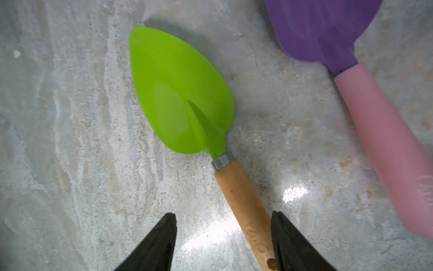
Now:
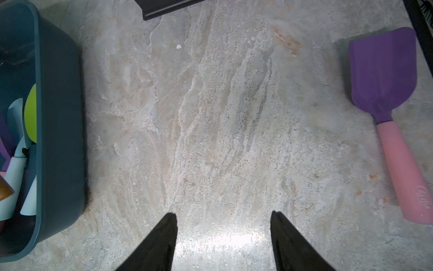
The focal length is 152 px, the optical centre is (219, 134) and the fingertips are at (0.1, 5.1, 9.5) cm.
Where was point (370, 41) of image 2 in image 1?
out of view
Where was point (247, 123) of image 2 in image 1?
[147, 140]
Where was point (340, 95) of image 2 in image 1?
[265, 46]
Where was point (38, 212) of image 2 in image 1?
out of view
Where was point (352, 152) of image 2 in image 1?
[306, 135]
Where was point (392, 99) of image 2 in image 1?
[350, 22]
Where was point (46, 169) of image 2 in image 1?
out of view
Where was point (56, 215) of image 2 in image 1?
out of view
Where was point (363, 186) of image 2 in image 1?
[333, 182]
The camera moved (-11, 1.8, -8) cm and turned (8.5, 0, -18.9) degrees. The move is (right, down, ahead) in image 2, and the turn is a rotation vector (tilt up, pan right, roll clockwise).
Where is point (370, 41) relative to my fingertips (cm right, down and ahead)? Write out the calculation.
Match in image 1: out of view, so can't triangulate
Estimated depth ≈ 18.5 cm
Right of the camera ≈ 18.5 cm
Down from the camera ≈ -10.6 cm
Offset = (right, down, depth) - fingertips = (18.5, -10.6, 18.5) - (0.1, 5.1, 9.5) = (18.4, -15.7, 9.0) cm
Between the fingers? no
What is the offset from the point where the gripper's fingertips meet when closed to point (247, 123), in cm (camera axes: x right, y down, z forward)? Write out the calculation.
Match in image 1: (147, 140)
Lens distortion: small
With the camera's turn undone = (147, 140) rotated by (-8.5, 0, 18.9) degrees = (145, 138)
Disparity in x = 145 - 247 = -102 px
Pixels from centre = 145 - 219 = -74 px
Depth = (focal length * move right - pixels from centre * move ahead) / disparity = (152 * (-11) - (-74) * (-8)) / (-102) = (-1672 - 592) / (-102) = -2264 / (-102) = 22.2 cm
Right of the camera ≈ 4.1 cm
Down from the camera ≈ -1.4 cm
Offset = (right, down, depth) - fingertips = (4.1, -1.4, 22.2) - (0.1, 5.1, 9.5) = (4.0, -6.5, 12.7) cm
Between the fingers? no
